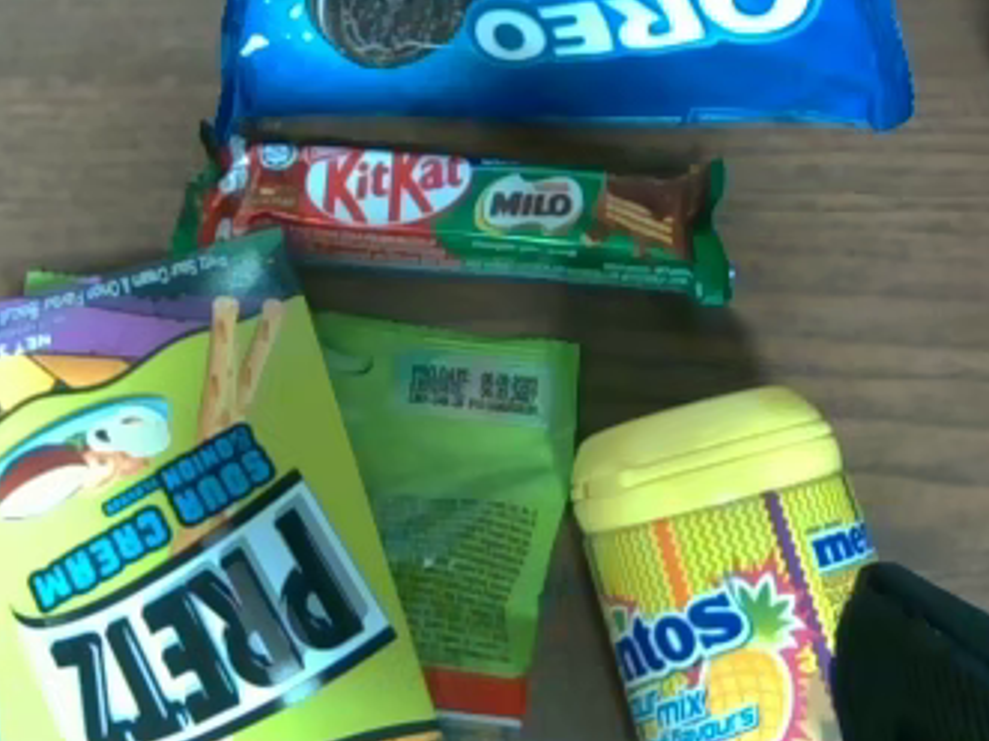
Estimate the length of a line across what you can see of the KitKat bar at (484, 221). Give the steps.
True span ≈ 13.7 cm
Opposite edges: (182, 208), (719, 232)
Span in the image = √((719 − 182)² + (232 − 208)²) = 538 px
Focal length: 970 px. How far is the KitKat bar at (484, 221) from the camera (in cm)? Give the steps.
Distance from the camera = focal length × true span / span in the image = 970 × 13.7 / 538 = 24.7 cm
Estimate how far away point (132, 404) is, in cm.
21.2
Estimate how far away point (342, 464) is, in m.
0.205
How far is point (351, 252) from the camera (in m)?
0.245
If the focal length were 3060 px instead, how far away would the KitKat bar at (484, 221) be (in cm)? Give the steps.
Distance from the camera = focal length × true span / span in the image = 3060 × 13.7 / 538 = 77.9 cm
